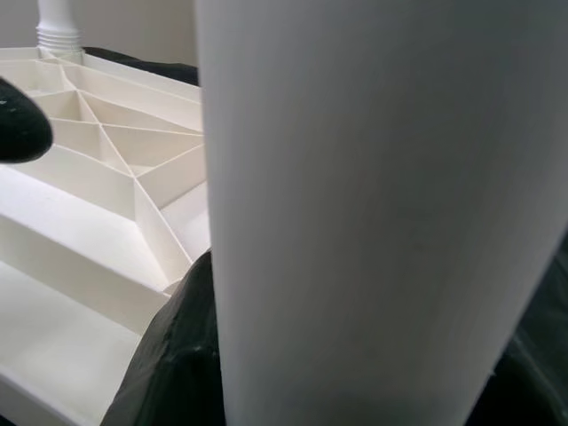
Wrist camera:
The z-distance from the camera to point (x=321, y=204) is 0.048m.
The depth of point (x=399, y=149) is 0.043m.
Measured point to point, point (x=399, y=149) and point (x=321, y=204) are 0.012m apart.
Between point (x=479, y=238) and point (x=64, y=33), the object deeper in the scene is point (x=64, y=33).
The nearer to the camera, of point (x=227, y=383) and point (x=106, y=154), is point (x=227, y=383).
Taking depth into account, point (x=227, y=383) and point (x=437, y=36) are 0.060m apart.
